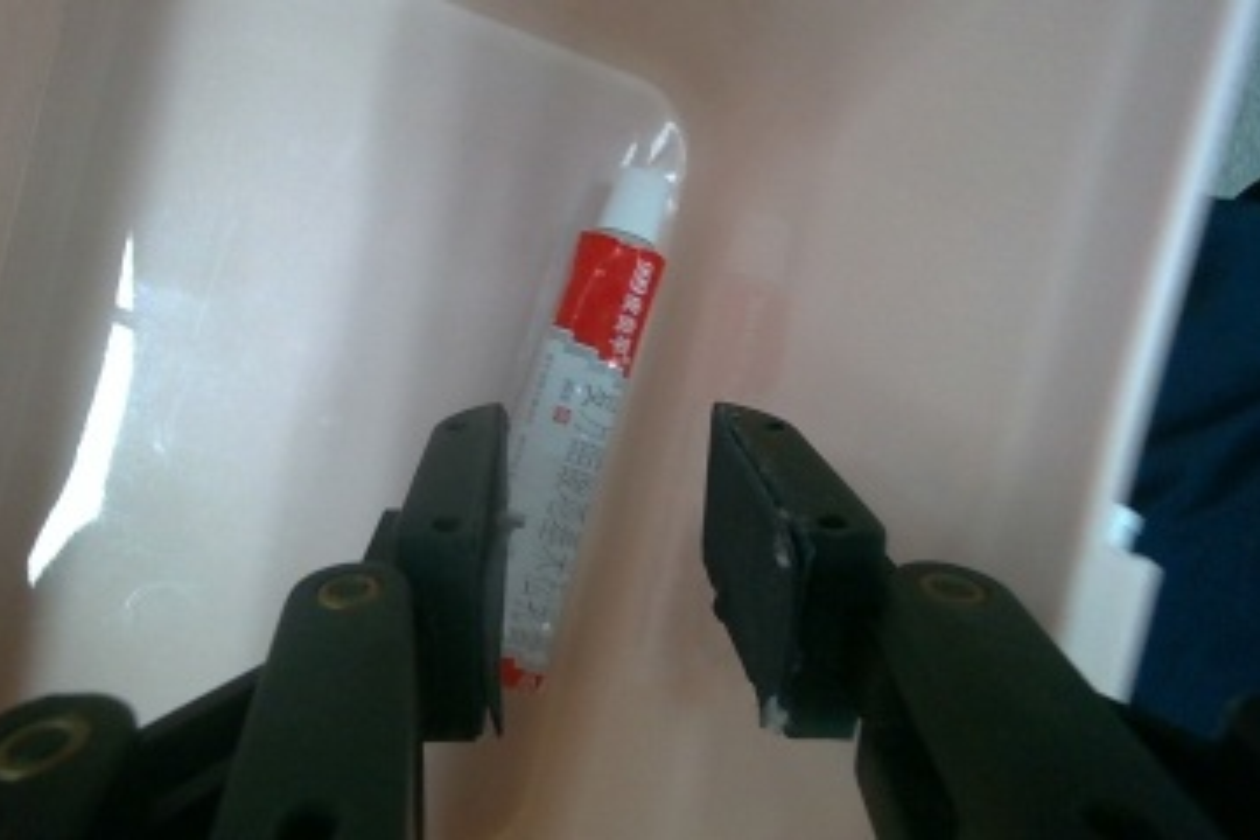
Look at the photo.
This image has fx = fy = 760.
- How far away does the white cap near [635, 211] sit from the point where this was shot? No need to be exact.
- roughly 18 centimetres
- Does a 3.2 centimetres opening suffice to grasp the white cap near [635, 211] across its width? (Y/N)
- Y
